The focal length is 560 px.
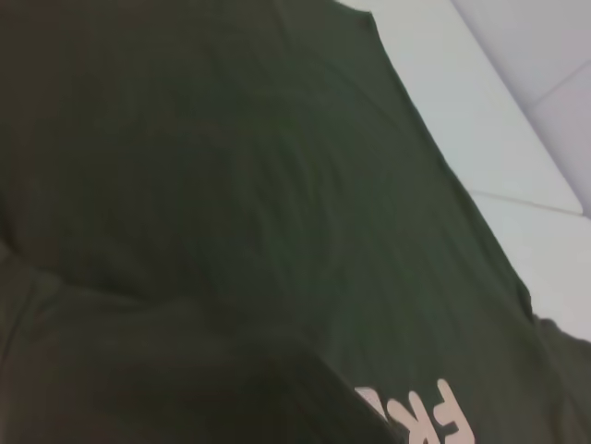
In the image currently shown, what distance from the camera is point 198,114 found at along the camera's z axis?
397 mm

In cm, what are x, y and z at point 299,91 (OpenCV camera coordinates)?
(0.9, -12.0, 50.3)

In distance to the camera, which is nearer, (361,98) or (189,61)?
(189,61)

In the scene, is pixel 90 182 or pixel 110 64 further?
pixel 110 64

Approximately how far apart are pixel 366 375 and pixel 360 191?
0.17m

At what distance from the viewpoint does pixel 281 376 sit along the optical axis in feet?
1.01

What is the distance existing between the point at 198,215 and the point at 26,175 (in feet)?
0.32

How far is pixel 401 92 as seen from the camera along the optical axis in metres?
0.64

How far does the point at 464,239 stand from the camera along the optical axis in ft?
1.76

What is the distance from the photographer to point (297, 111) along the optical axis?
48.1 centimetres

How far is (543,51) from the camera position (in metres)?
0.89

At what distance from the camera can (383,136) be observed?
555mm

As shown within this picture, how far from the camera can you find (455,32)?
0.93 metres

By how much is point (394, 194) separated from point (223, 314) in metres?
0.24

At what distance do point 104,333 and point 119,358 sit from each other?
0.044 ft

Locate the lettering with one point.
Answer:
(449,409)

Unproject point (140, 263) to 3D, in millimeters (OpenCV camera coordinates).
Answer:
(-78, 20, 296)

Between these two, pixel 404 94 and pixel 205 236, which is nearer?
pixel 205 236
